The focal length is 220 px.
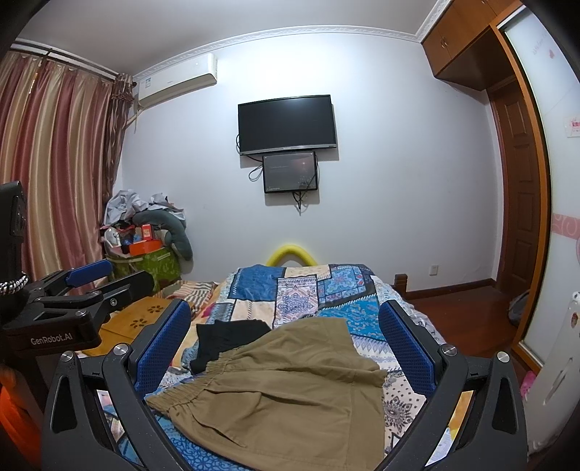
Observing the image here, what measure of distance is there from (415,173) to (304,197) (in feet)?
3.071

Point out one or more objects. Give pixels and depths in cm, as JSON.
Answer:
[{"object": "pants", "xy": [290, 391], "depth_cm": 31.8}]

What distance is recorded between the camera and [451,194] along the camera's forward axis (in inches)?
59.20

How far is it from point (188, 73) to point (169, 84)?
216 mm

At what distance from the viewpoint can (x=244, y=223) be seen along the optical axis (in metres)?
1.759

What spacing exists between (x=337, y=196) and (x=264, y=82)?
3.712ft

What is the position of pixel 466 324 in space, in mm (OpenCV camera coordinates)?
(1366, 628, 1168)

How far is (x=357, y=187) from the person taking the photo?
5.251ft

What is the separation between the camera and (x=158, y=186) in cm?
178.9

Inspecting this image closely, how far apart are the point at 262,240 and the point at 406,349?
170.2 cm

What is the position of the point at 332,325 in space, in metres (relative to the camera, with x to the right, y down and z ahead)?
(0.134, 0.235, 0.576)

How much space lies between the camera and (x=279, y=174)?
1581 mm

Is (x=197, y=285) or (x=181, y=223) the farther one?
(x=181, y=223)

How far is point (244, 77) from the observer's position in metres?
1.516

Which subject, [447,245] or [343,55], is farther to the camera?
[447,245]

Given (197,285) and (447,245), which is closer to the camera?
(197,285)

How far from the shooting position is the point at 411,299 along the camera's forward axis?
169.8 cm

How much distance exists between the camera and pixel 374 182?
157.6 centimetres
